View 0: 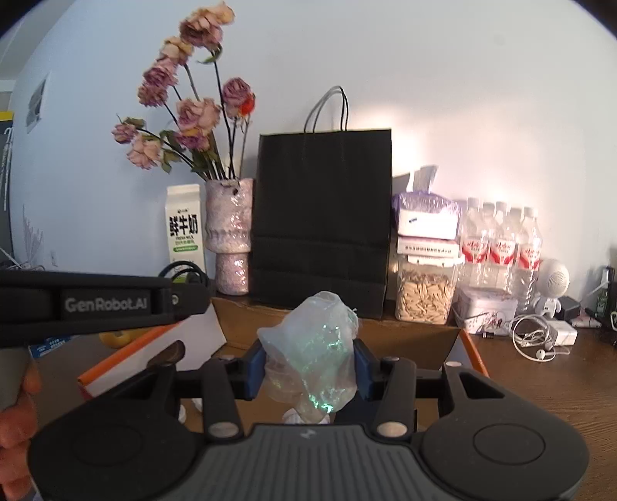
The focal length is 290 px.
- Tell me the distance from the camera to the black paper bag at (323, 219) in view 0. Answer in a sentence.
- As far as I can tell, the black paper bag at (323, 219) in view 0 is 49.0 cm from the camera.
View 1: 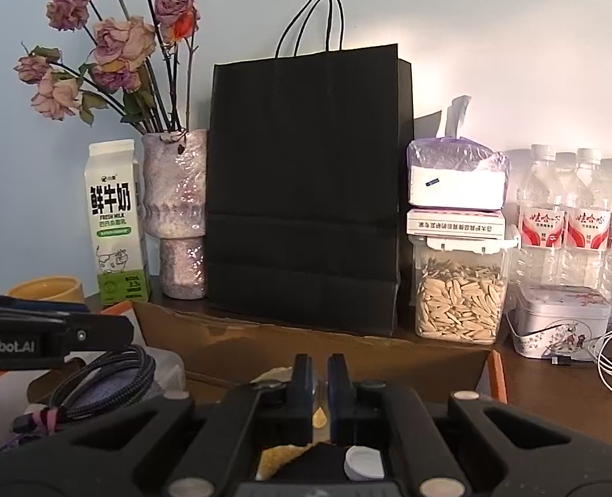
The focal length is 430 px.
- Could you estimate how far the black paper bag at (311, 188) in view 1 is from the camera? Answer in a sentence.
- Looking through the camera, the black paper bag at (311, 188) in view 1 is about 49.3 cm away.
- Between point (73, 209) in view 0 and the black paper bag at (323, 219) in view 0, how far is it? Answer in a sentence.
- The black paper bag at (323, 219) in view 0 and point (73, 209) in view 0 are 114.9 cm apart.
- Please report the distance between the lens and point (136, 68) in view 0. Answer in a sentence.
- Relative to the camera, point (136, 68) in view 0 sits at a depth of 64.3 cm.
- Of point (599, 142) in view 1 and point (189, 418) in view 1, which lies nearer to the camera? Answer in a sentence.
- Looking at point (599, 142) in view 1 and point (189, 418) in view 1, what sits nearer the lens is point (189, 418) in view 1.
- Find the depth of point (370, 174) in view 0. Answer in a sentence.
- Relative to the camera, point (370, 174) in view 0 sits at a depth of 43.9 cm.
